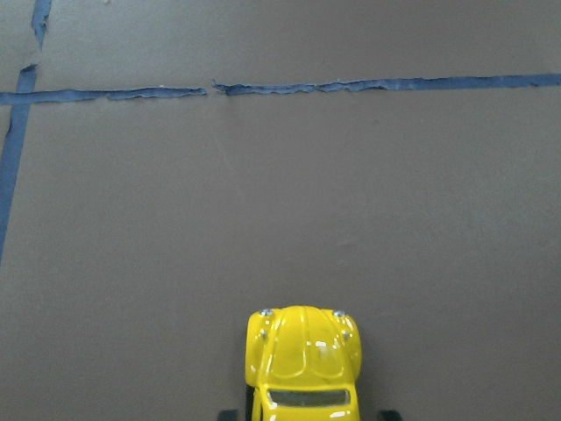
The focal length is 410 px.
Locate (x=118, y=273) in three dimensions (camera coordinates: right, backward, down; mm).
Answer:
(-78, -196, 29)

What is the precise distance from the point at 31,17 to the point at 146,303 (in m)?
0.210

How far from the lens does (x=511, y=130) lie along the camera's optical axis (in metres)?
0.246

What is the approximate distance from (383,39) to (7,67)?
23.7 cm

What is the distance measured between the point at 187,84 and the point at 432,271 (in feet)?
0.577

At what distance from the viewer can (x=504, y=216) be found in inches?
8.68

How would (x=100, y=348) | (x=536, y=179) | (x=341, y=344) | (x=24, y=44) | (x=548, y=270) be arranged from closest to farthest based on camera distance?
(x=341, y=344) < (x=100, y=348) < (x=548, y=270) < (x=536, y=179) < (x=24, y=44)

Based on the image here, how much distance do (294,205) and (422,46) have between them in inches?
5.85

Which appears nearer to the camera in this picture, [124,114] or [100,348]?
[100,348]

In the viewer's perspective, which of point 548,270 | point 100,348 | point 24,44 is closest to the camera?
point 100,348

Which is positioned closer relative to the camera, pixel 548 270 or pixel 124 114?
pixel 548 270

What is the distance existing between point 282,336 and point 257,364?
0.015 meters

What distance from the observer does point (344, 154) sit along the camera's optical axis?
0.232 metres

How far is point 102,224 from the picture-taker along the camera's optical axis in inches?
8.12

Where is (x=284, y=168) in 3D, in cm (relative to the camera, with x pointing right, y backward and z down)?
(0.2, -22.6, -2.4)

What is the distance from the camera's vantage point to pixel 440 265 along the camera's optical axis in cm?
20.7

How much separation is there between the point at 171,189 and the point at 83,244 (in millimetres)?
50

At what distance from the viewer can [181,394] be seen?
17.6 centimetres

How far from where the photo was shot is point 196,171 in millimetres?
222

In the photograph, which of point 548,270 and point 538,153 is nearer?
point 548,270

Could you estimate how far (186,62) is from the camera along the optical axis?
0.834 ft

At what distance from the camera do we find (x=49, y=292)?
19.1cm

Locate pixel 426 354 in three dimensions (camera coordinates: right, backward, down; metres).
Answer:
(0.067, -0.188, 0.065)
